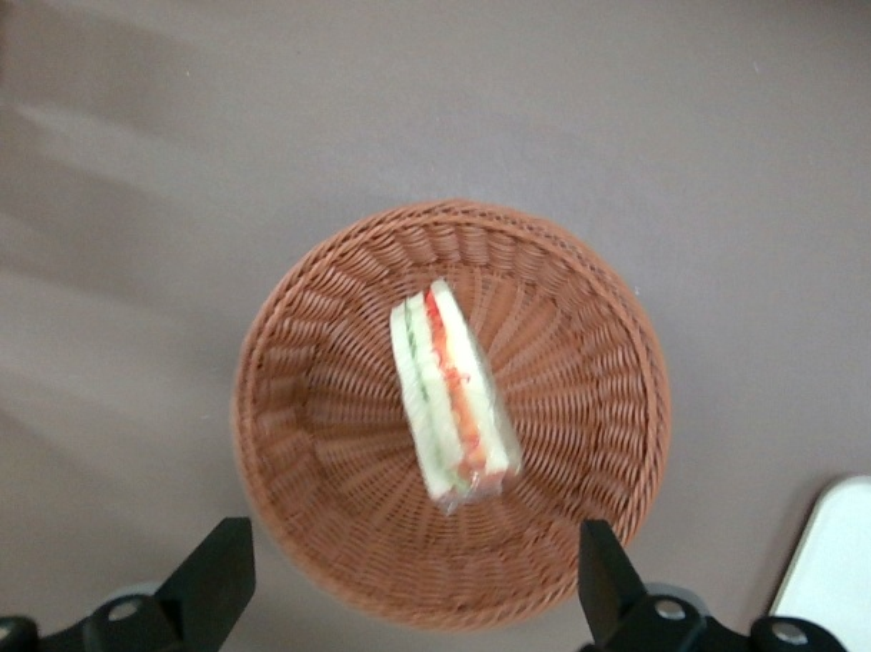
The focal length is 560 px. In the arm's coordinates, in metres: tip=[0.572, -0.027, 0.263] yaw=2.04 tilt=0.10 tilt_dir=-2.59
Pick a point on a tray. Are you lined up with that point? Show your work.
Tray: pixel (860, 571)
Going straight down, the gripper lands at: (440, 428)
Offset right in the image ≈ 0.322 m
Offset up in the image ≈ -0.142 m
Image right, in the arm's axes = (cos(yaw), sin(yaw)) = (cos(2.04), sin(2.04)) = (-0.452, 0.892)
Image up, in the arm's axes = (-sin(yaw), cos(yaw)) = (-0.892, -0.452)
Move = offset right × image right + offset up × image up = 0.322 × (-0.452, 0.892) + (-0.142) × (-0.892, -0.452) = (-0.019, 0.351) m
New position = tip + move = (0.572, -0.027) + (-0.019, 0.351) = (0.553, 0.324) m
Distance to move = √((-0.019)² + 0.351²) = 0.352 m
Lined up (within 0.02 m)? 0.352 ≥ 0.02, so no
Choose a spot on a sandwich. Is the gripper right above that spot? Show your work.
Sandwich: pixel (451, 395)
Going straight down, the gripper lands at: (440, 428)
Offset right in the image ≈ 0.006 m
Offset up in the image ≈ 0.017 m
Image right, in the arm's axes = (cos(yaw), sin(yaw)) = (cos(2.04), sin(2.04)) = (-0.452, 0.892)
Image up, in the arm's axes = (-sin(yaw), cos(yaw)) = (-0.892, -0.452)
Move = offset right × image right + offset up × image up = 0.006 × (-0.452, 0.892) + 0.017 × (-0.892, -0.452) = (-0.018, -0.002) m
New position = tip + move = (0.572, -0.027) + (-0.018, -0.002) = (0.554, -0.029) m
Distance to move = √((-0.018)² + (-0.002)²) = 0.018 m
Lined up (within 0.02 m)? 0.018 < 0.02, so yes
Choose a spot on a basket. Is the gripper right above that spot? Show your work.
Basket: pixel (323, 428)
Going straight down, the gripper lands at: (440, 428)
Offset right in the image ≈ -0.091 m
Offset up in the image ≈ -0.021 m
Image right, in the arm's axes = (cos(yaw), sin(yaw)) = (cos(2.04), sin(2.04)) = (-0.452, 0.892)
Image up, in the arm's axes = (-sin(yaw), cos(yaw)) = (-0.892, -0.452)
Move = offset right × image right + offset up × image up = -0.091 × (-0.452, 0.892) + (-0.021) × (-0.892, -0.452) = (0.060, -0.072) m
New position = tip + move = (0.572, -0.027) + (0.060, -0.072) = (0.632, -0.099) m
Distance to move = √(0.060² + (-0.072)²) = 0.094 m
Lined up (within 0.02 m)? 0.094 ≥ 0.02, so no
